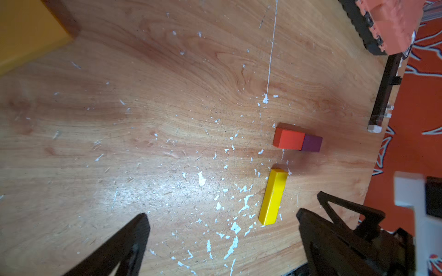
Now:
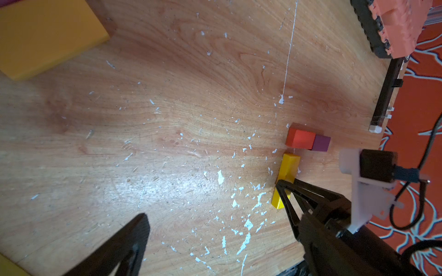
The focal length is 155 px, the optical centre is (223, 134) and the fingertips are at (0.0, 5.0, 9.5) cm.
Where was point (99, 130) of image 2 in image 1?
[66, 131]
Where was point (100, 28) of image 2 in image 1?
[60, 30]
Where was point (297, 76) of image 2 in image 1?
[282, 75]
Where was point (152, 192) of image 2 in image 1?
[126, 194]
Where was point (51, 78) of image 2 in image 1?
[14, 79]
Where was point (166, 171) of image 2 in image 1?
[140, 172]
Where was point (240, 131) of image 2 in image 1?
[221, 131]
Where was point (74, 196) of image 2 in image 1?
[42, 197]
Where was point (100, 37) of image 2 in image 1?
[59, 38]
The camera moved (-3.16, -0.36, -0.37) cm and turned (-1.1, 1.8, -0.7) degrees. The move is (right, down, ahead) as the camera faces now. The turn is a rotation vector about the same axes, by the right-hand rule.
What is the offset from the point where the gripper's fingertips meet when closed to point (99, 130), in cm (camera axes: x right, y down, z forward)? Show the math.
Same point in image 1: (66, 131)
Lens distortion: small
With the camera's turn undone = (66, 131) rotated by (1.1, -1.8, 0.7) degrees = (56, 126)
Disparity in x = 56 - 99 = -43 px
Pixels from centre = 56 - 223 = -167 px
Depth = (focal length × move right - pixels from centre × move ahead) / disparity = (155 × (-3.16) - (-167) × (-0.37)) / (-43) = (-489.8 - 61.79) / (-43) = -551.59 / (-43) = 12.8 cm
Right of the camera = (x - centre x) × depth / focal length = (99 - 223) × 12.8 / 155 = -10.2 cm
Down from the camera = (y - centre y) × depth / focal length = (130 - 134) × 12.8 / 155 = -0.3 cm
Offset = (right, down, depth) - fingertips = (-10.2, -0.3, 12.8) - (0.0, 5.0, 9.5) = (-10.2, -5.3, 3.3) cm
Between the fingers? no
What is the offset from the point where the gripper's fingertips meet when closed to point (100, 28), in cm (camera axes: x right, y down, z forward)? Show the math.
Same point in image 1: (60, 30)
Lens distortion: small
With the camera's turn undone = (60, 30) rotated by (1.1, -1.8, 0.7) degrees = (48, 20)
Disparity in x = 48 - 100 = -52 px
Pixels from centre = 48 - 223 = -175 px
Depth = (focal length × move right - pixels from centre × move ahead) / disparity = (155 × (-3.16) - (-175) × (-0.37)) / (-52) = (-489.8 - 64.75) / (-52) = -554.55 / (-52) = 10.7 cm
Right of the camera ≈ -8.5 cm
Down from the camera ≈ -6.8 cm
Offset = (right, down, depth) - fingertips = (-8.5, -6.8, 10.7) - (0.0, 5.0, 9.5) = (-8.5, -11.8, 1.2) cm
Between the fingers? no
